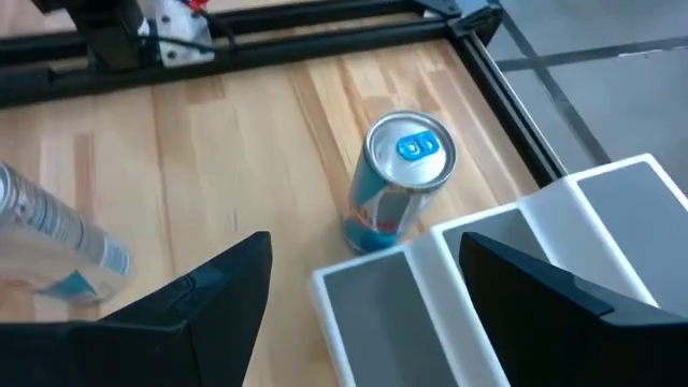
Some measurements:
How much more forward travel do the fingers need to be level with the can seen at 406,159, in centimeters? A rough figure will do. Around 9 centimeters.
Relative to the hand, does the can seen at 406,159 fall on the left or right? Right.
